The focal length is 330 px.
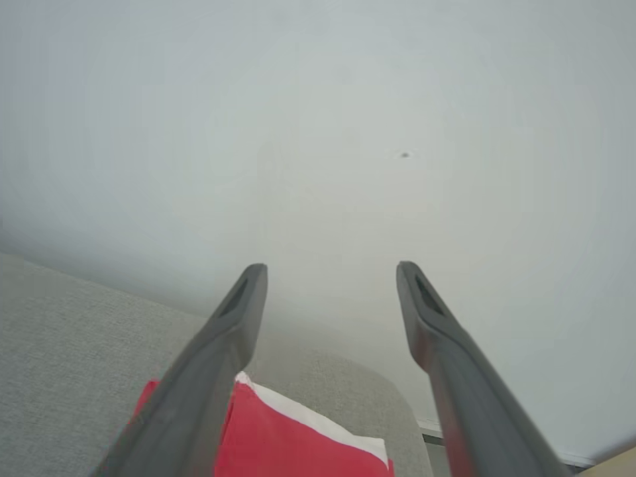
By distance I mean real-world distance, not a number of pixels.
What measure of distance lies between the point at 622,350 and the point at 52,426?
2.311 feet

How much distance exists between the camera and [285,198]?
1.257 feet

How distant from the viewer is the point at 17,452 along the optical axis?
0.589ft

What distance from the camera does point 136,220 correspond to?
0.409 m

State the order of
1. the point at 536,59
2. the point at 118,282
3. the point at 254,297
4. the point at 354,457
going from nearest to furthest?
the point at 254,297, the point at 354,457, the point at 536,59, the point at 118,282

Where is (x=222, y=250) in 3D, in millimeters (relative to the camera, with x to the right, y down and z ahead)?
(-120, 15, 423)

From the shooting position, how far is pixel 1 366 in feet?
0.698

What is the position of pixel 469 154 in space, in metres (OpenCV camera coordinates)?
(0.160, -0.090, 0.343)

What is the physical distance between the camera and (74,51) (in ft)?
1.064

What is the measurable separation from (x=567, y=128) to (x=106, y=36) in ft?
1.475

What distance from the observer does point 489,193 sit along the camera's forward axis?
0.361 m

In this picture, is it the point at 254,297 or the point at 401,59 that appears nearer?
the point at 254,297

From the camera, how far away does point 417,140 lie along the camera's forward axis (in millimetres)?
341

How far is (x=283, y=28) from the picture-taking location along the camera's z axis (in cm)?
30.4

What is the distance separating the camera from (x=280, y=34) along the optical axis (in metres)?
0.306

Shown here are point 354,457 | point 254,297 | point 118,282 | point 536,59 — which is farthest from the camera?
point 118,282

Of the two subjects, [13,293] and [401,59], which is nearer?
[13,293]

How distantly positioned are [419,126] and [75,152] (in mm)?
366

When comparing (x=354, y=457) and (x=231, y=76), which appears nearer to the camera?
(x=354, y=457)

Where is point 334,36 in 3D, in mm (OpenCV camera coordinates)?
(15, -180, 303)

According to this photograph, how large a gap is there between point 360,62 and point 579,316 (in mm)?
454

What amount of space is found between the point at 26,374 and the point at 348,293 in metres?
0.327

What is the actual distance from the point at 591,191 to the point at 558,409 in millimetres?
440
